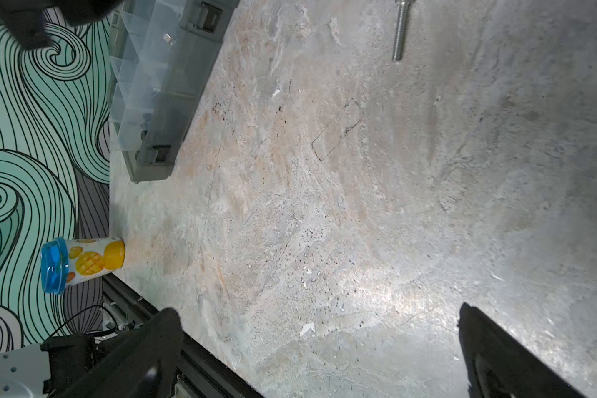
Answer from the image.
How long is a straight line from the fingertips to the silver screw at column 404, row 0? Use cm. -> 18.5 cm
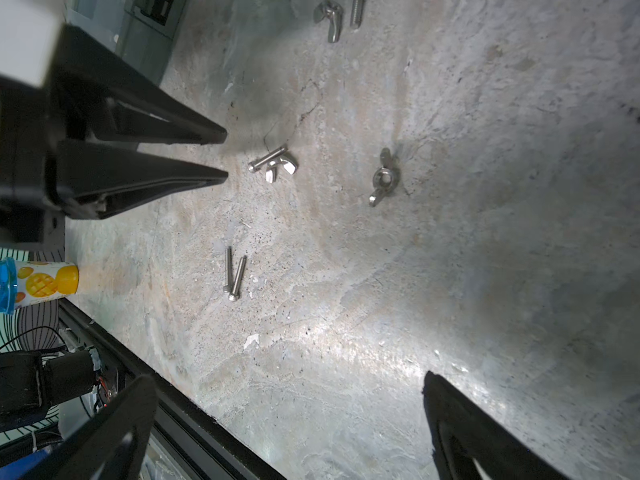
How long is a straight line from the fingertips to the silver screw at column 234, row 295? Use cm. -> 13.7 cm
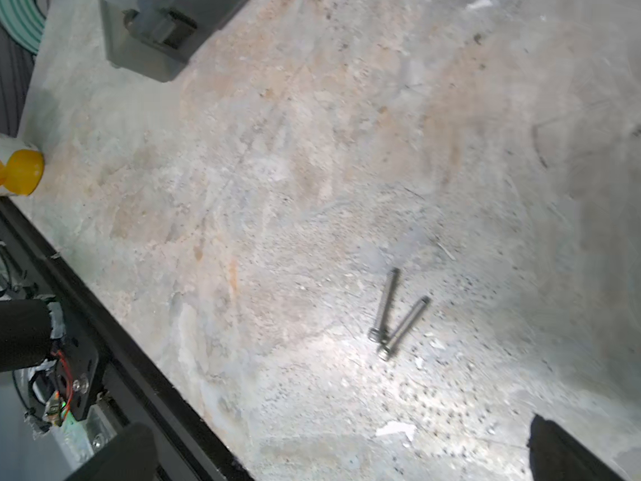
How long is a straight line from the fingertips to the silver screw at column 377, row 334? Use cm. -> 10.5 cm
